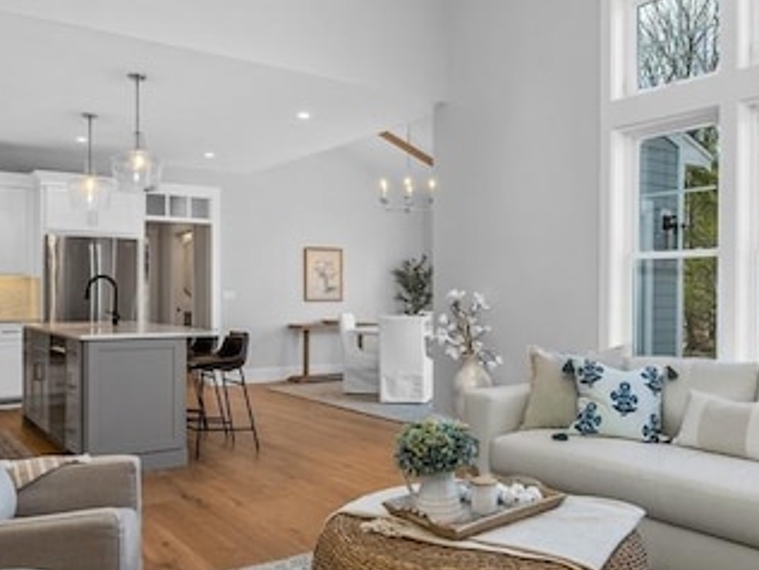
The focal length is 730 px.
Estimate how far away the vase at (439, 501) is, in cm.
235.3
